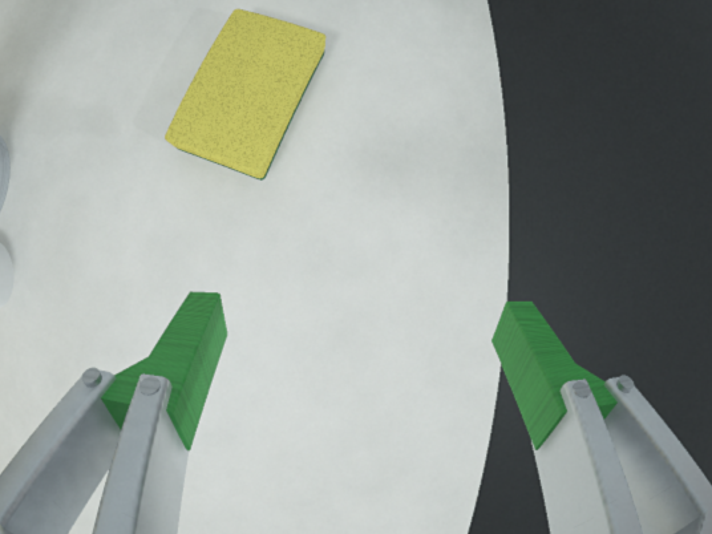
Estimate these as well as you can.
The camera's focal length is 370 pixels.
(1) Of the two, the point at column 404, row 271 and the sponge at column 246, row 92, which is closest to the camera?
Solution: the sponge at column 246, row 92
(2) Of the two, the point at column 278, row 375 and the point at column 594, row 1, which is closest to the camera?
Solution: the point at column 278, row 375
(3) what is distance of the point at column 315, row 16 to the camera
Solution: 214 millimeters
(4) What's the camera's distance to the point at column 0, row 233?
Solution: 190 millimeters
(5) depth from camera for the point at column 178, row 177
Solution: 209 millimeters
